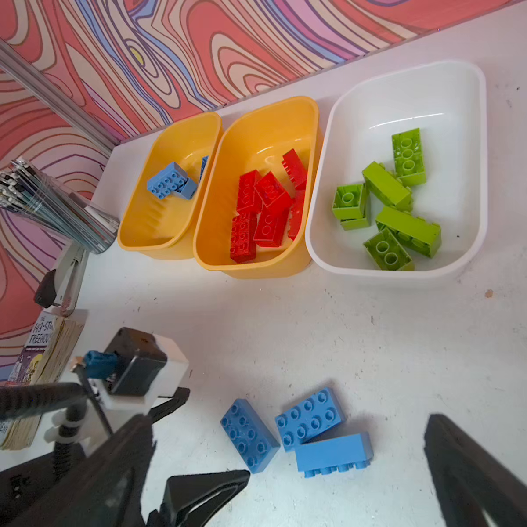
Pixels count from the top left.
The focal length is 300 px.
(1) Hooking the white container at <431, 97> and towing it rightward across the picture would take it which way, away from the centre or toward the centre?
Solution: away from the centre
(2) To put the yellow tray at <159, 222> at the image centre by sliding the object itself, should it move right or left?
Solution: right
